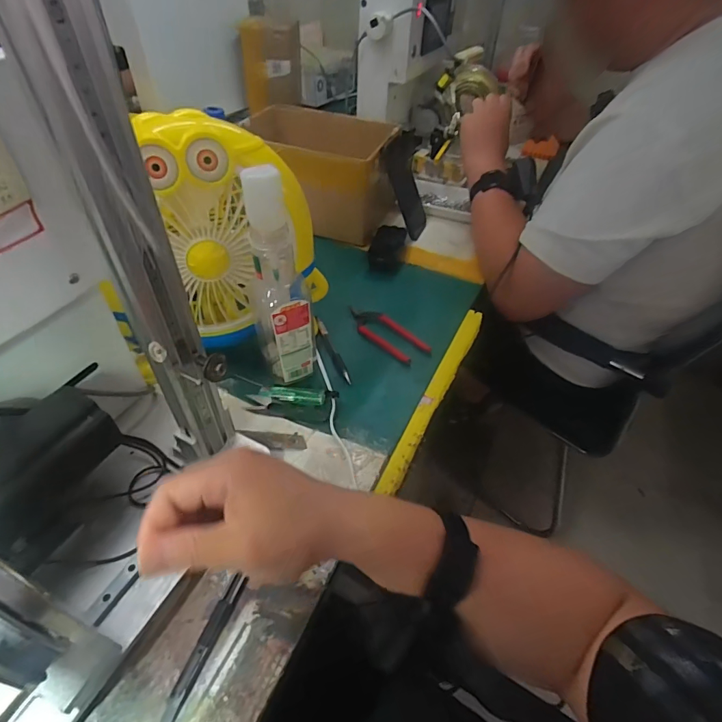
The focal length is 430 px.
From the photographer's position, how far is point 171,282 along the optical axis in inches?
12.06

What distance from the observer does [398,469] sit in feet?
1.441

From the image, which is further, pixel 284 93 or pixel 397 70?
pixel 284 93

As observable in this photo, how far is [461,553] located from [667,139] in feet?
1.771

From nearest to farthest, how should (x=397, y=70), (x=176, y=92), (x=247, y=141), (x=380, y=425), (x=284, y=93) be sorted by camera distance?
1. (x=247, y=141)
2. (x=380, y=425)
3. (x=397, y=70)
4. (x=176, y=92)
5. (x=284, y=93)

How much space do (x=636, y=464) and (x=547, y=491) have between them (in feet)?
1.049

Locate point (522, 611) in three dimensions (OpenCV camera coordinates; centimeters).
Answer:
(11.1, 17.3, 29.7)

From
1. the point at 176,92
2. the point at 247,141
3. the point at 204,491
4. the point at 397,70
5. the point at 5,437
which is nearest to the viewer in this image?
the point at 204,491

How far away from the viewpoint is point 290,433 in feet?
1.559

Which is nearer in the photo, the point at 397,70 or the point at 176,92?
the point at 397,70

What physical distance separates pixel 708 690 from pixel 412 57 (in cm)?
91.8

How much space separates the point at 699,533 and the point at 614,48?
117.6 cm

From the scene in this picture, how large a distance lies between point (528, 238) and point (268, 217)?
393mm

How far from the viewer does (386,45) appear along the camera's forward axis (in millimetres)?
767

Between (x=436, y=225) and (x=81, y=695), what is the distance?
0.762 meters

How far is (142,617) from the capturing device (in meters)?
0.334

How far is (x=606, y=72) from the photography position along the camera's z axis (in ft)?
2.178

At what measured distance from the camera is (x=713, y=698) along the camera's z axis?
220 mm

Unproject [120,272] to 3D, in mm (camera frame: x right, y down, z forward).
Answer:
(-150, -55, 269)

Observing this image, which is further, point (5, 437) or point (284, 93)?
point (284, 93)

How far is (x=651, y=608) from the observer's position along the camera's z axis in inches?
12.34

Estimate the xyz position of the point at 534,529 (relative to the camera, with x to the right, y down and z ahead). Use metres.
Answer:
(0.452, 0.440, 1.124)

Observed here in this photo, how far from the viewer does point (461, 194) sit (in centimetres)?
88.9
